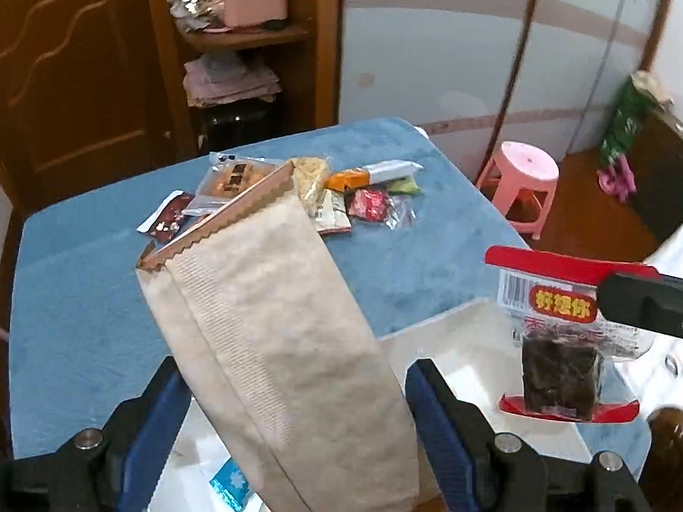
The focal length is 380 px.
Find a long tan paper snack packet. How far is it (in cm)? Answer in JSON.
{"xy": [278, 362], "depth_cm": 9.7}
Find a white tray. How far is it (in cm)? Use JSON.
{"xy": [458, 336], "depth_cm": 33.1}
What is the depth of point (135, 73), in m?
1.256
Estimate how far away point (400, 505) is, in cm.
10.0
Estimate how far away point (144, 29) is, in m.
1.132
